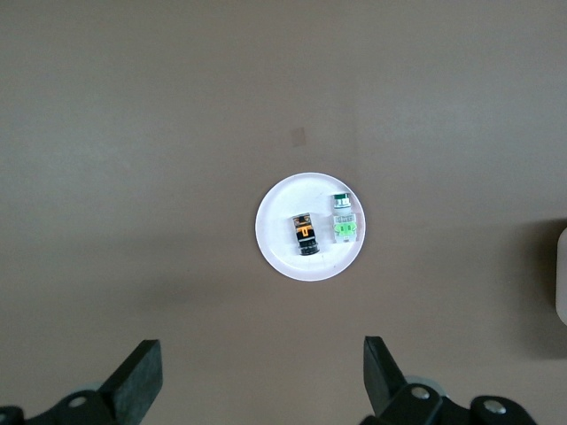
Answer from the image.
Prompt: the white plate @ <306, 192> how wide
A rough figure will do. Tell me briefly.
Response: Approximately 19 cm.

